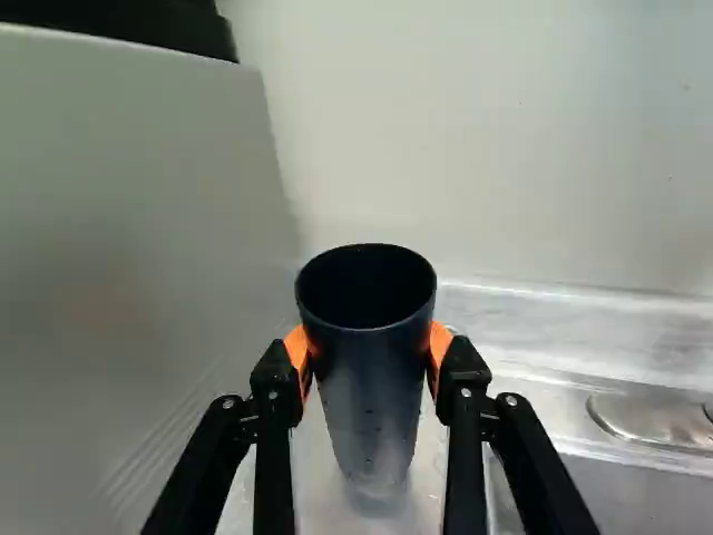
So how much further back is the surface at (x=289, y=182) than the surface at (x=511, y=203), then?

around 53 mm

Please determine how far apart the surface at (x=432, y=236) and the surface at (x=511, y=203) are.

around 94 mm

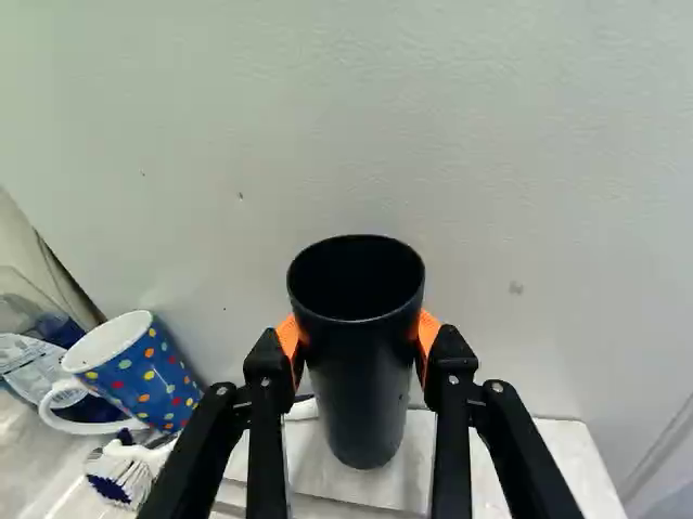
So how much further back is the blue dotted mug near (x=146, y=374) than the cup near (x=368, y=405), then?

around 154 mm

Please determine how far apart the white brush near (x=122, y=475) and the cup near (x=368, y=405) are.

around 289 mm

